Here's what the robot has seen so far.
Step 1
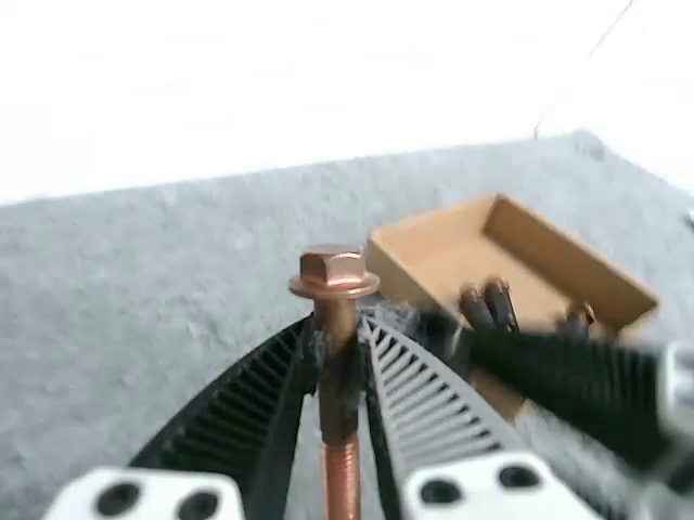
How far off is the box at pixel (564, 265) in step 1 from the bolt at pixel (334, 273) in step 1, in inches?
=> 13.2
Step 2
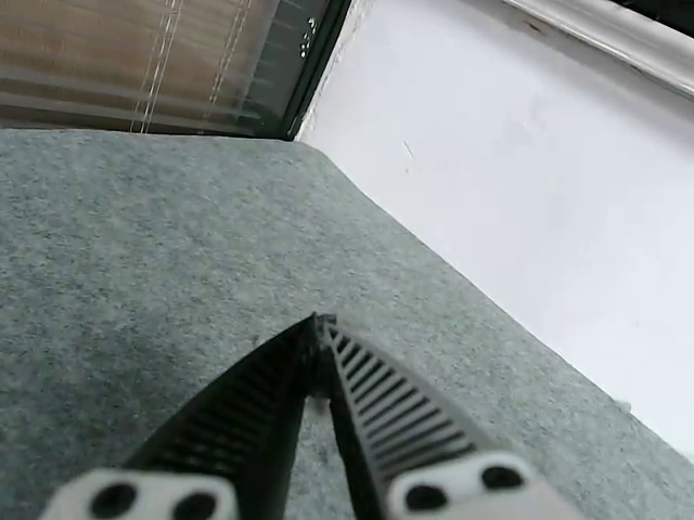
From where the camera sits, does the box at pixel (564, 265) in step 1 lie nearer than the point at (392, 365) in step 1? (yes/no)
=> No.
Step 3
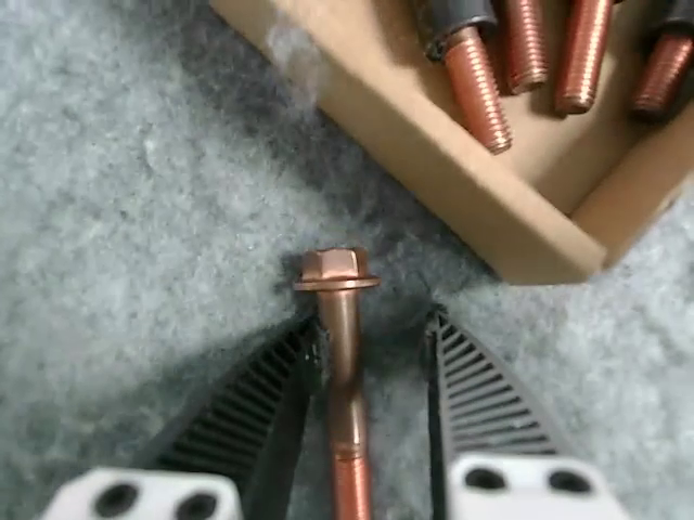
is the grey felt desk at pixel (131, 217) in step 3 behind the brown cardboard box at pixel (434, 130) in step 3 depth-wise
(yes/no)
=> Yes.
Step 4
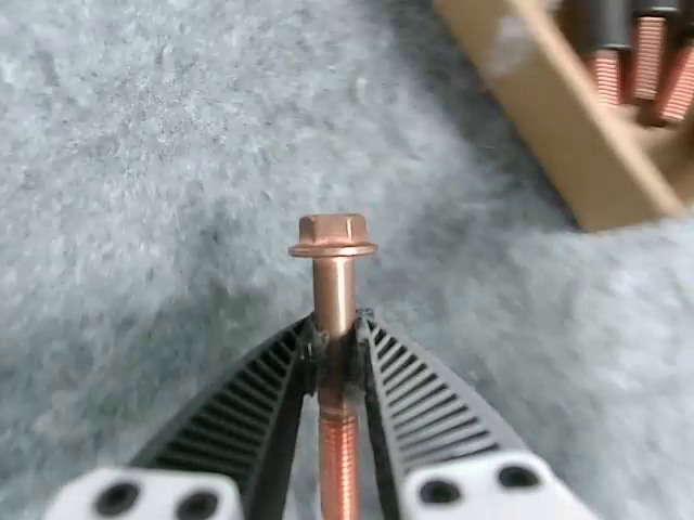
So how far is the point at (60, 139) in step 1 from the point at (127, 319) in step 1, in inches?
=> 7.1
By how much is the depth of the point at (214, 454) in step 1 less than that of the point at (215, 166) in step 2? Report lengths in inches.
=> 15.3
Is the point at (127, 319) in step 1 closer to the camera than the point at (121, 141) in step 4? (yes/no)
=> No.
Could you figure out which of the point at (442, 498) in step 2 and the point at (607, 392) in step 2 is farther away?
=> point at (607, 392) in step 2
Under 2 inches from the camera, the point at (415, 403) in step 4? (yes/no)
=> No.
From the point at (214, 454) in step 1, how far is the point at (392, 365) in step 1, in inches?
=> 1.5
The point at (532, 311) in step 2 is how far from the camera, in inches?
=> 18.9
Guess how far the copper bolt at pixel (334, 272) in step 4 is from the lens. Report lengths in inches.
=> 4.6
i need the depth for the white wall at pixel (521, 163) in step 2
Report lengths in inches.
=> 18.6
